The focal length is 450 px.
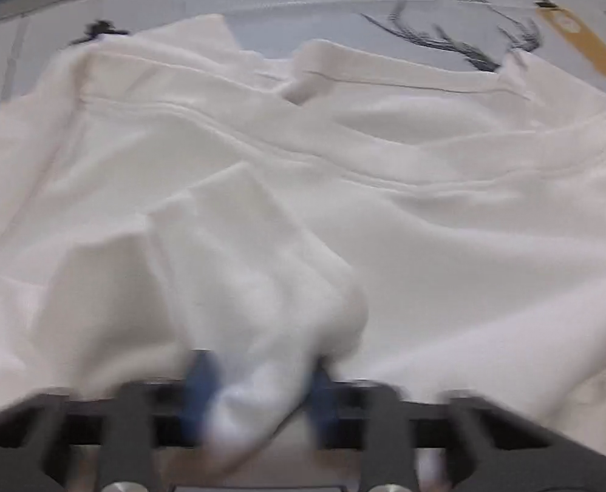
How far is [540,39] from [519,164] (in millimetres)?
200

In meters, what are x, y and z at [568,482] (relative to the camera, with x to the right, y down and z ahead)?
(0.045, 0.038, 0.058)

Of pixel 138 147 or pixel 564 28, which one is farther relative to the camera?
pixel 564 28

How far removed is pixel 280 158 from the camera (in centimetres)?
23.3

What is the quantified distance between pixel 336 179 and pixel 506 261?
3.73 inches

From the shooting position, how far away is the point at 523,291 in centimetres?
19.1

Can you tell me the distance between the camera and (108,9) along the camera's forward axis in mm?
311

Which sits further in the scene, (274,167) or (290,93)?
(290,93)

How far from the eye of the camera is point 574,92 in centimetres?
29.8

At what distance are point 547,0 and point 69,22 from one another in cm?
50.2

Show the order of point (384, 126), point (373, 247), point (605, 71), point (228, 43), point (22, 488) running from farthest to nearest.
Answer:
point (605, 71) > point (228, 43) > point (384, 126) > point (373, 247) > point (22, 488)

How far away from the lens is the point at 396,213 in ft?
0.725

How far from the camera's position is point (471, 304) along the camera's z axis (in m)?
0.188

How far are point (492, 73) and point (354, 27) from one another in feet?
0.363

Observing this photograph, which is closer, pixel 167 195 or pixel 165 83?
pixel 167 195

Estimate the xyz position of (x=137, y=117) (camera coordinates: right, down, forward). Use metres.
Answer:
(-0.094, -0.075, 0.242)

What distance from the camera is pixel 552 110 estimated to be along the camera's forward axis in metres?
0.287

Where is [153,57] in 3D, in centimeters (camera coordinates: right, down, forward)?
(-9.5, -12.3, 26.5)

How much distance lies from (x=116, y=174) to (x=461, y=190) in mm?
184

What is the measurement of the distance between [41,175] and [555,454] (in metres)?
0.250

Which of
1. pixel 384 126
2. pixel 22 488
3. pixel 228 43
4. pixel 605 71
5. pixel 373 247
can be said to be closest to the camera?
pixel 22 488

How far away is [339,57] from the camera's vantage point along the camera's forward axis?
290 millimetres

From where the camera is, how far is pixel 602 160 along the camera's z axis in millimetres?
256
